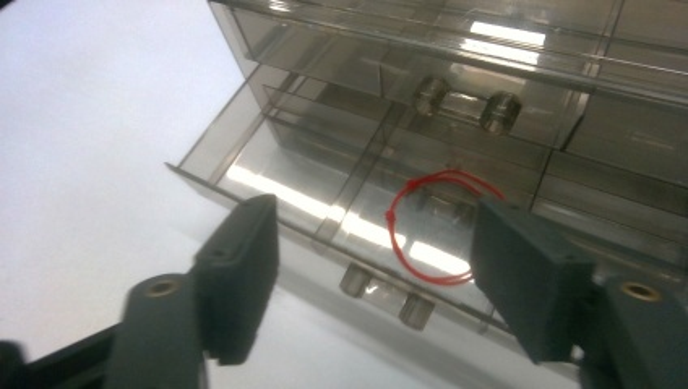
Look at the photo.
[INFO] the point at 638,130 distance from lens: 0.107m
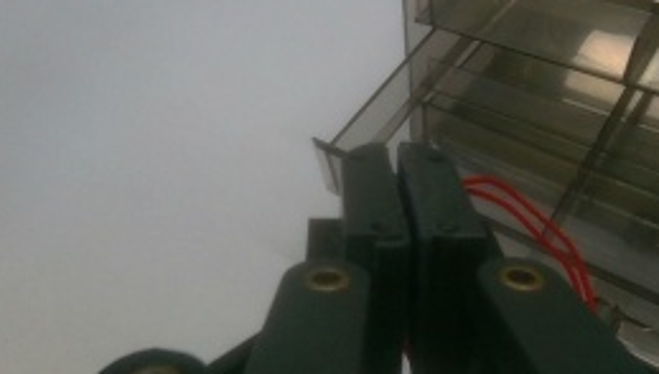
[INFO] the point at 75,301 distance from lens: 0.245m
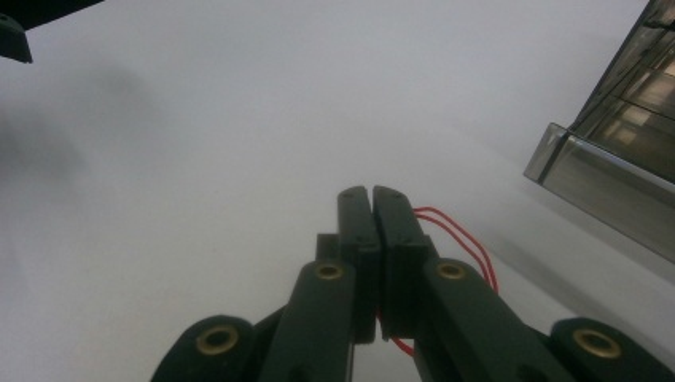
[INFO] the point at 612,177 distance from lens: 0.114m
